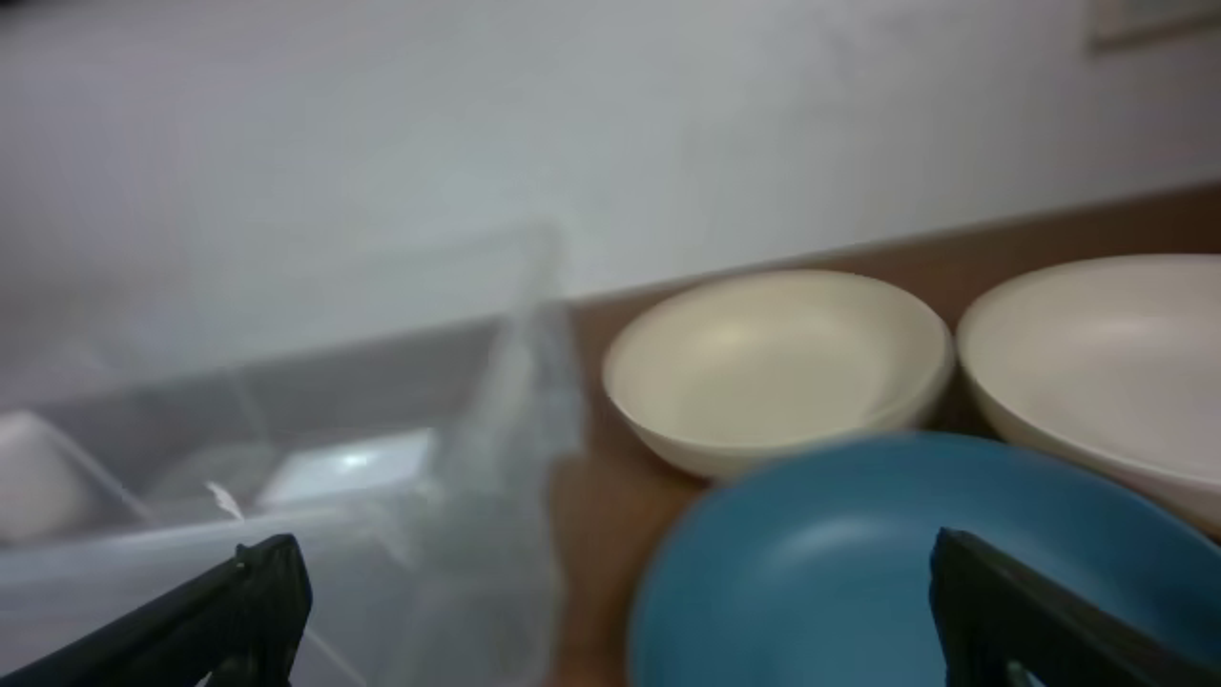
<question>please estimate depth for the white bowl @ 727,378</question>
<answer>approximately 17.6 inches</answer>
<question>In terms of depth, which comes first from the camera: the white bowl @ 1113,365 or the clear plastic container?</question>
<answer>the white bowl</answer>
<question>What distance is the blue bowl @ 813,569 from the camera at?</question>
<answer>approximately 11.0 inches</answer>
